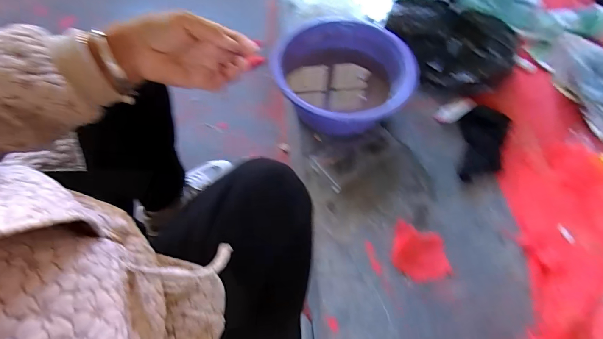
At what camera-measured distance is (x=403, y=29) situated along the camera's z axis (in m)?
0.80

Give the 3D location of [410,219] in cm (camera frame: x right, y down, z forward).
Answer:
(20.9, 9.6, 64.1)

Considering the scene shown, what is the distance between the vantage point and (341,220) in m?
0.64

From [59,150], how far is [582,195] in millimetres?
899

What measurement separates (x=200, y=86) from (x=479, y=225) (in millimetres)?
554

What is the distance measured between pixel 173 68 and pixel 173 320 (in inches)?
9.79

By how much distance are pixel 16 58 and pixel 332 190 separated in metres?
0.50

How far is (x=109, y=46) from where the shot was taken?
1.050 ft

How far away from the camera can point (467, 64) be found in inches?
30.46

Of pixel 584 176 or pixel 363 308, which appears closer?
pixel 363 308

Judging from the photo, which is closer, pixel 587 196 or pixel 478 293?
pixel 478 293

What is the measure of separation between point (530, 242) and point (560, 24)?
2.514 ft

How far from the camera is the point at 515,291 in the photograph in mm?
558

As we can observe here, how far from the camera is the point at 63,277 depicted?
0.640 ft

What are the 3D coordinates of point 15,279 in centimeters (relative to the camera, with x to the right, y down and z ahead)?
(-14.9, 5.7, 17.4)

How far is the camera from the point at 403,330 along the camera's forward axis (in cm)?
55.0

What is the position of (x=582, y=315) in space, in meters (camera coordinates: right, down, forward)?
(0.448, 0.232, 0.534)

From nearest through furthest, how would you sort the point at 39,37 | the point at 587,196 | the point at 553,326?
the point at 39,37 → the point at 553,326 → the point at 587,196

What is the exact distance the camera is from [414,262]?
23.64 inches

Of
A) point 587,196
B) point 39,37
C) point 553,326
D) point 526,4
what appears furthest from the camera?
point 526,4

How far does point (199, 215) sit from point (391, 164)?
42.4cm

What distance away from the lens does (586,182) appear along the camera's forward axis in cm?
69.6
